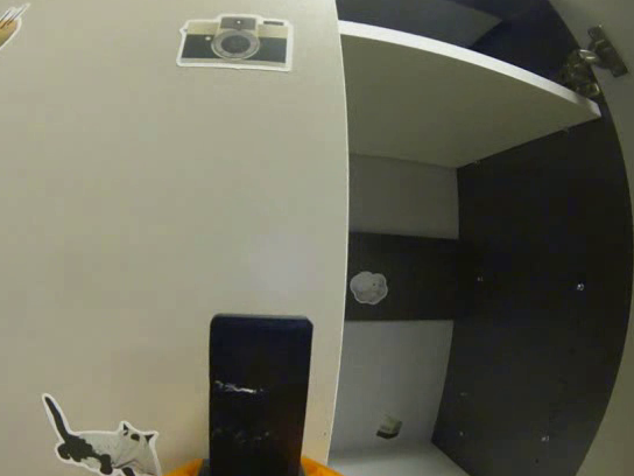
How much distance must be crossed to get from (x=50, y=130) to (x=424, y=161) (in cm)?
43.8

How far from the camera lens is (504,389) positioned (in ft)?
1.142

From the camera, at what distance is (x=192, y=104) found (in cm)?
13.9

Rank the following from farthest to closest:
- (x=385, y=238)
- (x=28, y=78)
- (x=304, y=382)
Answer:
(x=385, y=238) > (x=28, y=78) > (x=304, y=382)

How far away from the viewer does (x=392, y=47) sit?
0.214 meters

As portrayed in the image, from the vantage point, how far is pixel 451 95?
0.274 m

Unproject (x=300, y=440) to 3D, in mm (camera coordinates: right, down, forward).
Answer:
(-3, 70, 99)

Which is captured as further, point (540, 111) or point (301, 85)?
point (540, 111)

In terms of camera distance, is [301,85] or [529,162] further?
[529,162]

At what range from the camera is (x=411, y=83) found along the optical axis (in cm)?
26.3

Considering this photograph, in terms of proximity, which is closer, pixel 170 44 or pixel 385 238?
pixel 170 44

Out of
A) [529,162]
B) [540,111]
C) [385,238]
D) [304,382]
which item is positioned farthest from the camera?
[385,238]

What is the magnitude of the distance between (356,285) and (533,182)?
0.812 feet

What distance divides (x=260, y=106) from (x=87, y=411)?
6.36 inches

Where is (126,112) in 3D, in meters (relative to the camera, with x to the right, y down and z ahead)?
(-0.075, -0.062, 0.133)

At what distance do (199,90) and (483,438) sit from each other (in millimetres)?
473

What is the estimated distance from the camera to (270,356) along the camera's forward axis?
9.9 cm

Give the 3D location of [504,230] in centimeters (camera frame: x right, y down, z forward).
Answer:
(21.4, -1.6, 38.8)

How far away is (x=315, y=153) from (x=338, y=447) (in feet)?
1.515

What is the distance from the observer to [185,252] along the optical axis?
0.435 feet

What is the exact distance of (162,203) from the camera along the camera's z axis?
132 mm

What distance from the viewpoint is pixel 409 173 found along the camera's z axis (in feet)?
1.587

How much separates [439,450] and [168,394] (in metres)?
0.477
